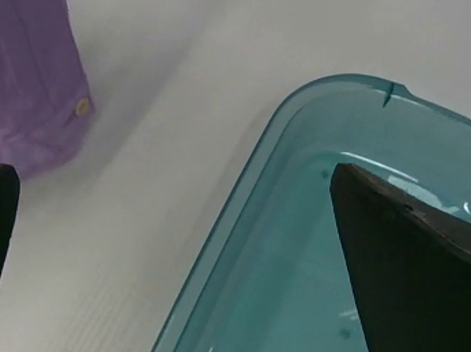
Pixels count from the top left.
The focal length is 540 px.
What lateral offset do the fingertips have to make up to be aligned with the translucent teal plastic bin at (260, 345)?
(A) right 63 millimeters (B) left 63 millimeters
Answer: (A) right 63 millimeters
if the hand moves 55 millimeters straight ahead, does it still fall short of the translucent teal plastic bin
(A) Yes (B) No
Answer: (B) No
